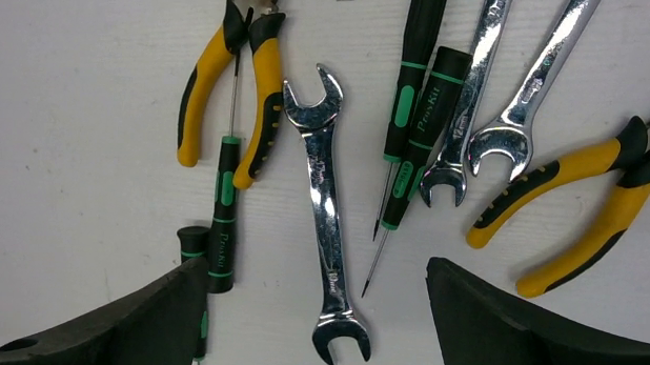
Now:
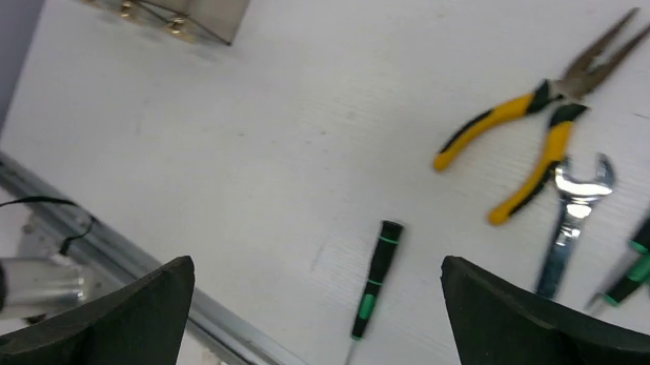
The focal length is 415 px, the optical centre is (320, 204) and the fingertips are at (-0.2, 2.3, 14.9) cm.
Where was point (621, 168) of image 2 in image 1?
[345, 72]
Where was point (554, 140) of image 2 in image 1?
[262, 68]
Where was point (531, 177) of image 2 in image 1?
[256, 123]
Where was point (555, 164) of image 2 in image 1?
[278, 97]
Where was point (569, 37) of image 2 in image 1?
out of view
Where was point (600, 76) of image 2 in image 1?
out of view
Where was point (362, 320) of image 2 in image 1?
[202, 339]
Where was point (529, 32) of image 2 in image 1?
out of view
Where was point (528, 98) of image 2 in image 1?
[222, 32]
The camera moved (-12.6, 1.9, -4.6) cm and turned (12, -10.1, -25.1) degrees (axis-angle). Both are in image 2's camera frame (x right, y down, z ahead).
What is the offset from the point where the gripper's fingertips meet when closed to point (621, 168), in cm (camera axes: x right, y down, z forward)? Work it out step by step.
In image 1: (345, 72)
Lens distortion: small
Corrected for the turn = (345, 72) rotated by (-12, 10.1, 25.1) degrees = (451, 196)
Parallax in x = 451 − 621 = -170 px
Pixels from centre = 451 − 320 = 131 px
Depth = (focal length × move right − pixels from centre × move ahead) / parallax = (415 × (-12.6) − 131 × (-4.6)) / (-170) = (-5229 − (-602.6)) / (-170) = -4626.4 / (-170) = 27.2 cm
Right of the camera ≈ 20.0 cm
Down from the camera ≈ -2.4 cm
From the fingertips = (right, down, depth) − fingertips = (20.0, -2.4, 27.2) − (-0.2, 2.3, 14.9) = (20.2, -4.7, 12.3) cm
Between the fingers? no
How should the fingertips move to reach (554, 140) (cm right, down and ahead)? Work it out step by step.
In image 1: (262, 68)
Lens distortion: small
Corrected for the turn = (262, 68) rotated by (-12, 10.1, 25.1) degrees = (376, 161)
Parallax in x = 376 − 554 = -178 px
Pixels from centre = 376 − 320 = 56 px
Depth = (focal length × move right − pixels from centre × move ahead) / parallax = (415 × (-12.6) − 56 × (-4.6)) / (-178) = (-5229 − (-257.6)) / (-178) = -4971.4 / (-178) = 27.9 cm
Right of the camera ≈ 15.9 cm
Down from the camera ≈ -4.4 cm
From the fingertips = (right, down, depth) − fingertips = (15.9, -4.4, 27.9) − (-0.2, 2.3, 14.9) = (16.1, -6.7, 13.0) cm
Between the fingers? no
